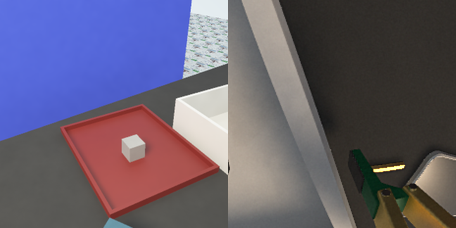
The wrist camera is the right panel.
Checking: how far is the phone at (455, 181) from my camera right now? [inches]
Roughly 8.2 inches
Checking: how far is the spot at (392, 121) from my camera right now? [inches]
Roughly 6.3 inches
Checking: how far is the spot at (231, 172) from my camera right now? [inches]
Roughly 5.8 inches
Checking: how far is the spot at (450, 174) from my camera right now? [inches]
Roughly 7.8 inches
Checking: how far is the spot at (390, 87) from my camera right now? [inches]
Roughly 5.9 inches
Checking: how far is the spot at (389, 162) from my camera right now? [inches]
Roughly 7.1 inches
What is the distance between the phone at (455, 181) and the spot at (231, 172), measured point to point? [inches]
Roughly 8.3 inches
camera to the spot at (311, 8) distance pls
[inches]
Roughly 4.5 inches
